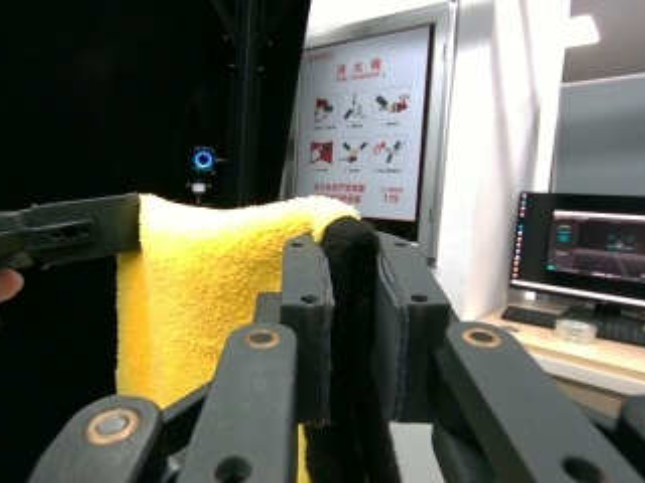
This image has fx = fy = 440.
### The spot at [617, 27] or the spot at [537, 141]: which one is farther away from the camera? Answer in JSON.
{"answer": "spot at [617, 27]"}

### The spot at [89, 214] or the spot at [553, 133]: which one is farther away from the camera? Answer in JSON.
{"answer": "spot at [553, 133]"}

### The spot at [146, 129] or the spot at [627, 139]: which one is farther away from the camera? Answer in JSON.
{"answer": "spot at [627, 139]"}

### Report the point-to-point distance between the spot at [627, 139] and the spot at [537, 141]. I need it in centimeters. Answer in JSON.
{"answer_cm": 29}

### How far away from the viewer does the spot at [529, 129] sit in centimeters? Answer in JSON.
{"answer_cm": 162}

